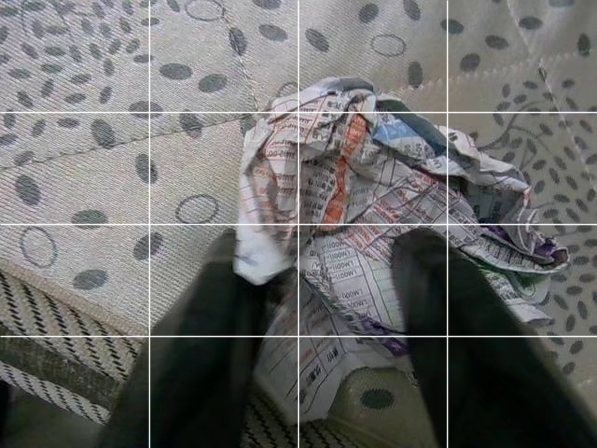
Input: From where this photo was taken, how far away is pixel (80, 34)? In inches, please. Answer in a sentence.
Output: I'd estimate 4.2 inches.
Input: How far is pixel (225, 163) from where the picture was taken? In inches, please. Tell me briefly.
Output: About 4.1 inches from the camera.
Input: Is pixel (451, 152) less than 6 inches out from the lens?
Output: Yes
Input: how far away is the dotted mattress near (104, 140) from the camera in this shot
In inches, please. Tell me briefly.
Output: Close to 4.0 inches.
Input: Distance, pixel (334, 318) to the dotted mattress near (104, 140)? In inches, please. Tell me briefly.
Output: Roughly 3.0 inches in a straight line.
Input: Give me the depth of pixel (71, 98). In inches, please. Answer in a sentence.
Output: I'd estimate 4.1 inches.
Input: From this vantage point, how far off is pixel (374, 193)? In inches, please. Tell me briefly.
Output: Estimated at 3.9 inches.
